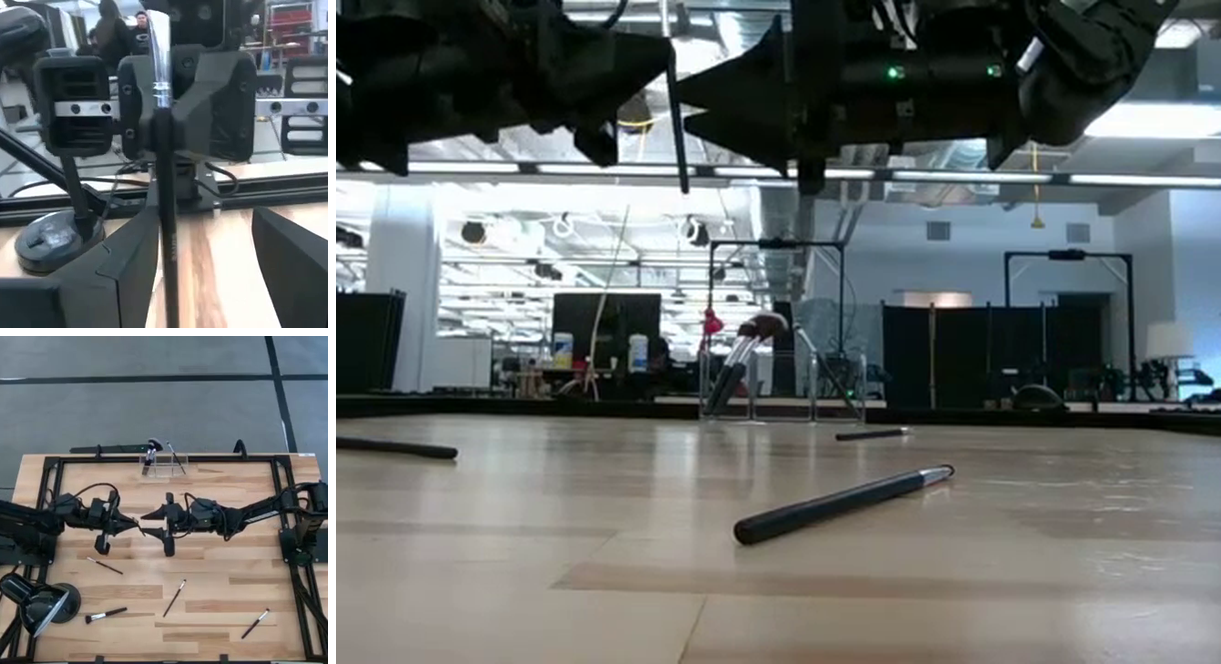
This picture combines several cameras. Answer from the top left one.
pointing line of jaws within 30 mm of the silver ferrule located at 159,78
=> no
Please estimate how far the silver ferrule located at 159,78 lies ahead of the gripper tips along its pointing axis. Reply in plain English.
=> I'd say 20 mm.
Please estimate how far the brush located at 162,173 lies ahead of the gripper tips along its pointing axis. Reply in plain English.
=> Around 11 mm to go.
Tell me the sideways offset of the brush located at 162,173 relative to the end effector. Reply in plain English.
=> 16 mm to the left.
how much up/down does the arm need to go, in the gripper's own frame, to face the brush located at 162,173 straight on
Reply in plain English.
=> Just 12 mm up.
